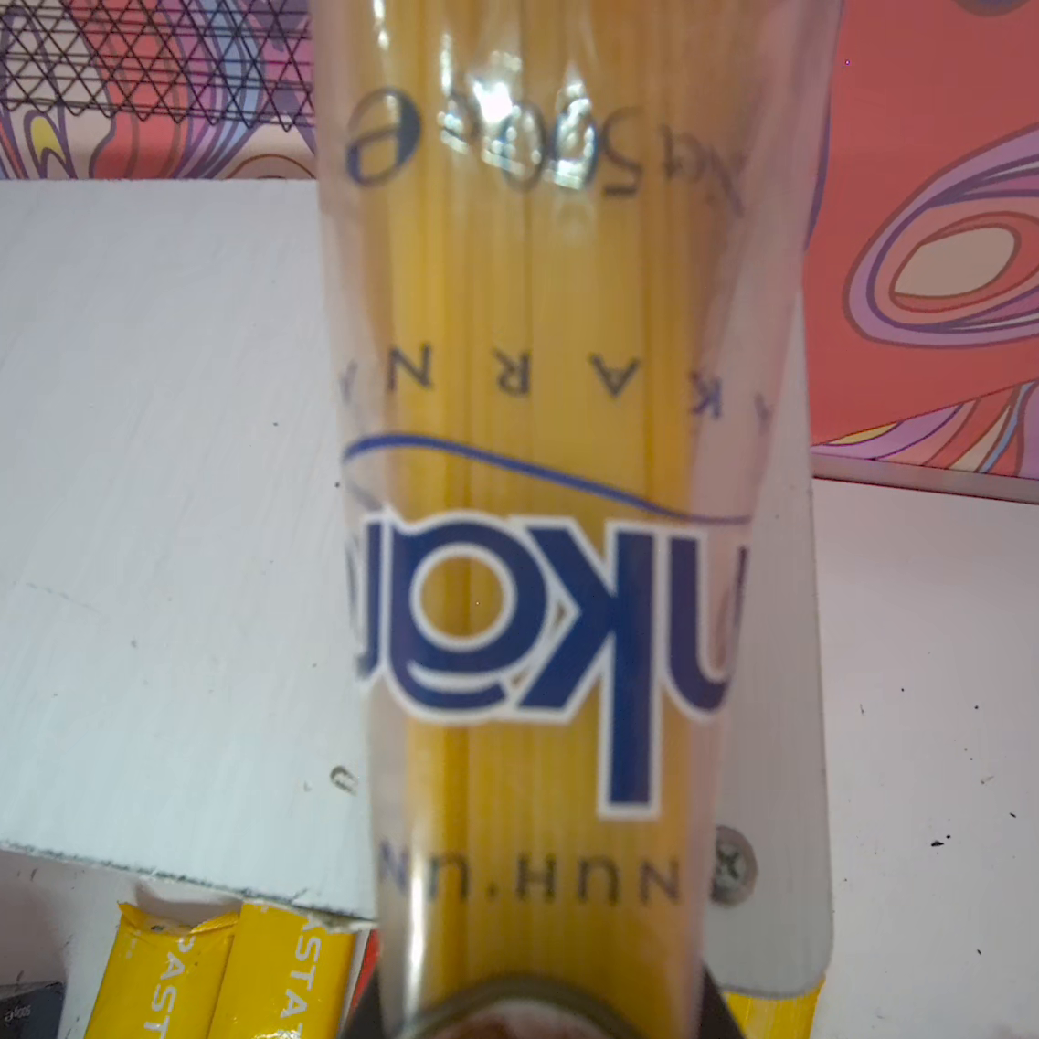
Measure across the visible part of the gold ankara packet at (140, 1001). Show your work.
True size ≈ 7.9 cm
Opposite edges: (100, 991), (211, 1020)
Size in the image = √((211 − 100)² + (1020 − 991)²) = 115 px
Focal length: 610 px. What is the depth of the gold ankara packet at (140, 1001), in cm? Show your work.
Distance = focal length × true size ÷ size in the image = 610 × 7.9 ÷ 115 = 41.9 cm
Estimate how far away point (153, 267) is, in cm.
20.2
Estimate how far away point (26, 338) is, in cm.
19.5
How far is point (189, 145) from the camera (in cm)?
43.0
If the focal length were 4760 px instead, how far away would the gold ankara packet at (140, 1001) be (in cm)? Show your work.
Distance = focal length × true size ÷ size in the image = 4760 × 7.9 ÷ 115 = 327.0 cm
